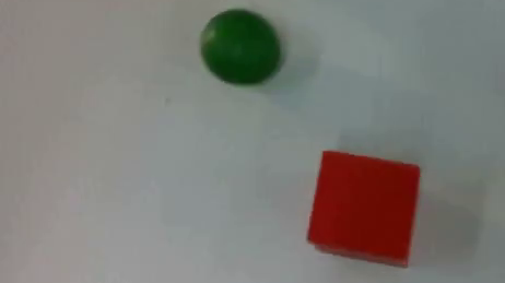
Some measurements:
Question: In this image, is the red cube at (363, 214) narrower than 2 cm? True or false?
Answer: false

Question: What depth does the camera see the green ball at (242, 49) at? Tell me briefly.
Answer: It's 36.3 cm away.

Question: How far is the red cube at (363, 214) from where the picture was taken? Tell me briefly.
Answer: The red cube at (363, 214) sits about 32.0 cm away.

